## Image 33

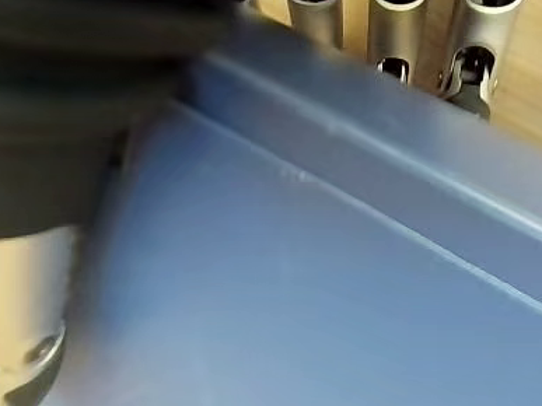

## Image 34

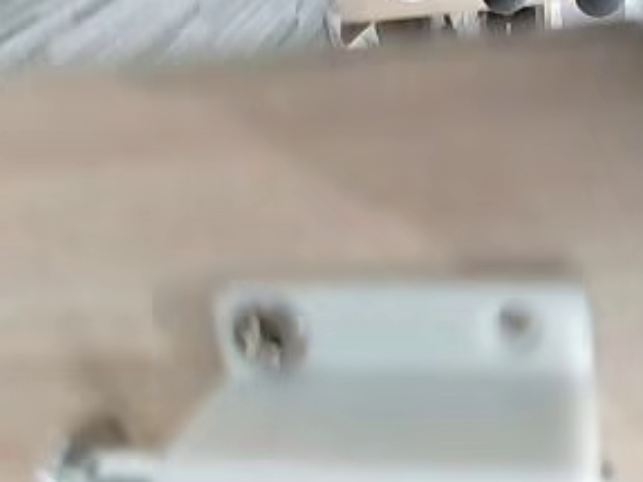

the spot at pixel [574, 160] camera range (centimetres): 7
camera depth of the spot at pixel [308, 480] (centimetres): 8
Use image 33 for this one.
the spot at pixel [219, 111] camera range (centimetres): 8
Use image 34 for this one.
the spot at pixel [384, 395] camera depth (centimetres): 8
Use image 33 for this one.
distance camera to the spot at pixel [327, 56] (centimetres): 8
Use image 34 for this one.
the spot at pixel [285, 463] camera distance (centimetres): 8
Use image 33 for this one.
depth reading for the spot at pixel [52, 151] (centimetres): 8
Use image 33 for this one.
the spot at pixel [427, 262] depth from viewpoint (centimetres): 8
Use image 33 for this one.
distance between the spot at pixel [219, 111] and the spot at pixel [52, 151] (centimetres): 3
